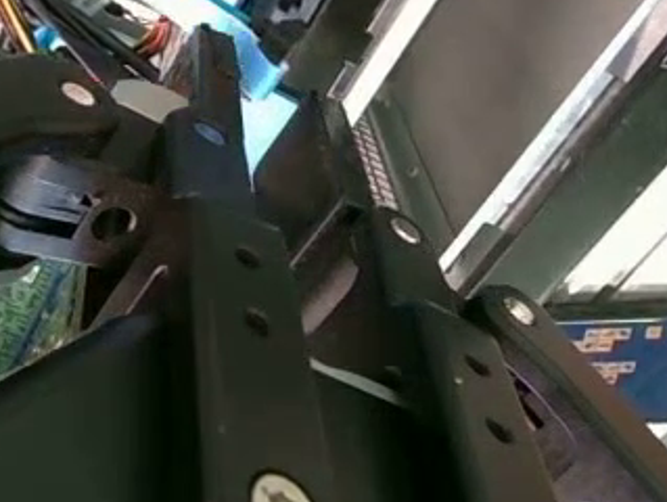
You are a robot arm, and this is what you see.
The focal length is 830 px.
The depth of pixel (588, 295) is 0.458 m.
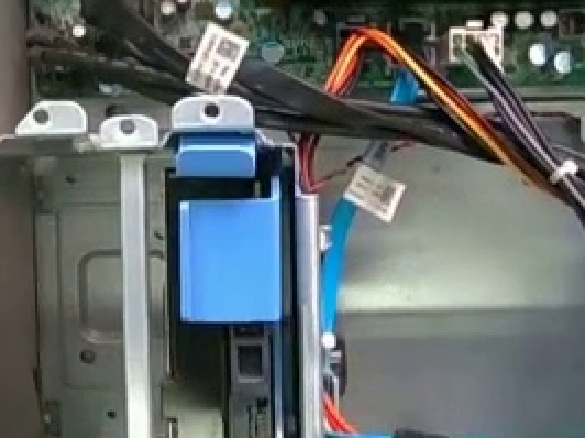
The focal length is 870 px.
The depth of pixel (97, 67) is 0.271 m.
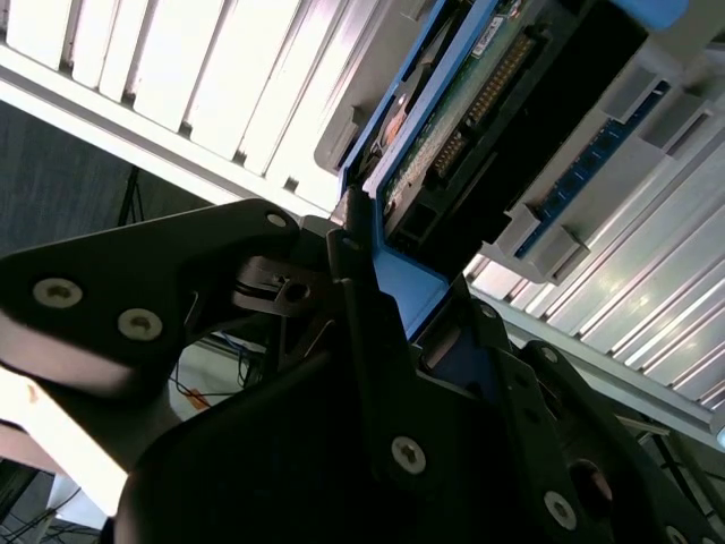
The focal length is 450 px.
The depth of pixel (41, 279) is 0.067 m.
